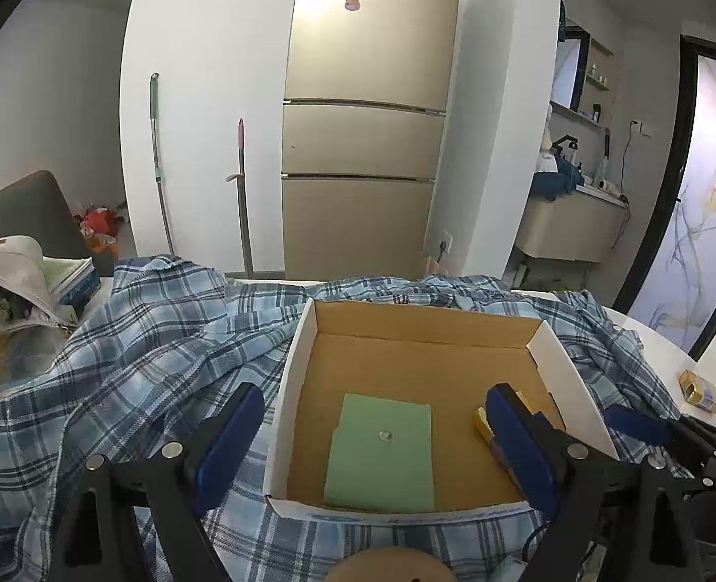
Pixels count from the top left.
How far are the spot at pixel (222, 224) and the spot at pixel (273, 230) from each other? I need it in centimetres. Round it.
28

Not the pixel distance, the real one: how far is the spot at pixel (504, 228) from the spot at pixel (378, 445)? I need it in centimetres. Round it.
129

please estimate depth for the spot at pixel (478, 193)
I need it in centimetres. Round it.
118

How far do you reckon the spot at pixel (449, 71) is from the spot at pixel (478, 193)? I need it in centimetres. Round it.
54

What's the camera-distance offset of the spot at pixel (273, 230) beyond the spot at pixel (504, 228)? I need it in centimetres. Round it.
30

